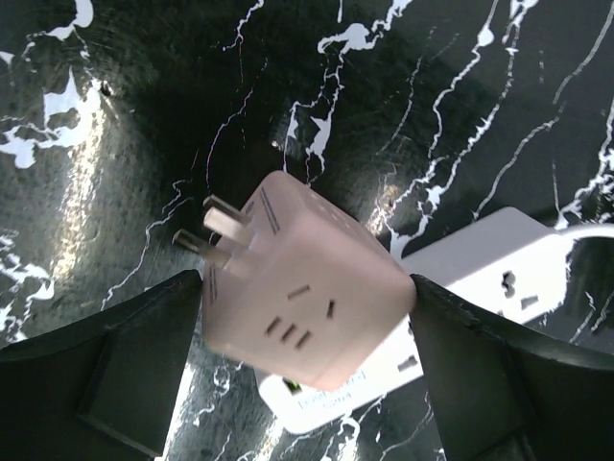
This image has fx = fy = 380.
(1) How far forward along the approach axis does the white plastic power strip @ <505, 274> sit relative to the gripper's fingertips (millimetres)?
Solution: roughly 18 mm
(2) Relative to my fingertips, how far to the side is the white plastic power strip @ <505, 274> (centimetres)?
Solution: right: 9.5 cm
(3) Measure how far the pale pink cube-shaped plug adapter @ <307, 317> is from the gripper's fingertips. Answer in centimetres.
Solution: roughly 2.9 cm
